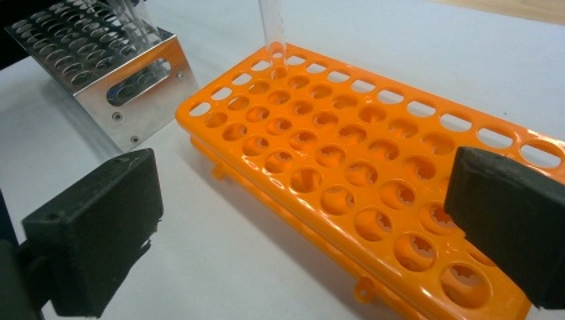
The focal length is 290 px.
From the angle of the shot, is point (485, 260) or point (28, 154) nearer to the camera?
point (485, 260)

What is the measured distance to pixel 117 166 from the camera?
0.072 metres

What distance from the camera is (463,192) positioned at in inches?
3.11

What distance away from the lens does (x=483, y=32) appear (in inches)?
12.08

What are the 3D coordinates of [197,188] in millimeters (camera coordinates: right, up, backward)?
(-70, -24, -241)

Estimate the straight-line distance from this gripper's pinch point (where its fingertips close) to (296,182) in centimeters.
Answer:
5.8

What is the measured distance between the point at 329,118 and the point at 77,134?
28.2 centimetres

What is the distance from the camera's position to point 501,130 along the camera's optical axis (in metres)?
0.168

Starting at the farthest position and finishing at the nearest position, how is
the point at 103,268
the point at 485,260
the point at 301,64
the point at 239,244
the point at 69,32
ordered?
the point at 69,32, the point at 301,64, the point at 239,244, the point at 485,260, the point at 103,268

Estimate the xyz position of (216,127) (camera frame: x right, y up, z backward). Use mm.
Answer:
(-47, 23, -210)

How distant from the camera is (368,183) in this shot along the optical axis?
0.164 m

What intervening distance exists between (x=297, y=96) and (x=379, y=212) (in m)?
0.107

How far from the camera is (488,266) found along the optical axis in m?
0.126

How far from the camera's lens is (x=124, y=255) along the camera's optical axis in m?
0.068

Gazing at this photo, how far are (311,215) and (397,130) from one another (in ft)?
0.269

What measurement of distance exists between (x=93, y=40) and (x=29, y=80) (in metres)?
0.217

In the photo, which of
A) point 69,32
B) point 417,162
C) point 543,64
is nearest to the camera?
point 417,162

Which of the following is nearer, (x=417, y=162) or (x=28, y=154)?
(x=417, y=162)

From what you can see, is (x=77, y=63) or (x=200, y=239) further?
(x=77, y=63)

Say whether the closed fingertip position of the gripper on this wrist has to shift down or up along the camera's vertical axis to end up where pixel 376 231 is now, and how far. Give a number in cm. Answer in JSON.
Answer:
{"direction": "down", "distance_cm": 2.9}

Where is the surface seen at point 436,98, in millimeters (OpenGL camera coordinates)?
(102, 41, -191)

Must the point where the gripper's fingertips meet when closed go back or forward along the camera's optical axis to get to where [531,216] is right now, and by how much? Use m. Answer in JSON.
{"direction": "back", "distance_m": 0.050}

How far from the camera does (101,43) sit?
0.275 meters

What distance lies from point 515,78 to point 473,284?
0.225 m

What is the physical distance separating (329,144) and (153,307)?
0.154 m

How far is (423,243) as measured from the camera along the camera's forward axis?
13.9 cm

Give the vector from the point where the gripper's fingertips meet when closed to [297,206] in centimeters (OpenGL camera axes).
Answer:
(0.0, -1.9, -4.8)
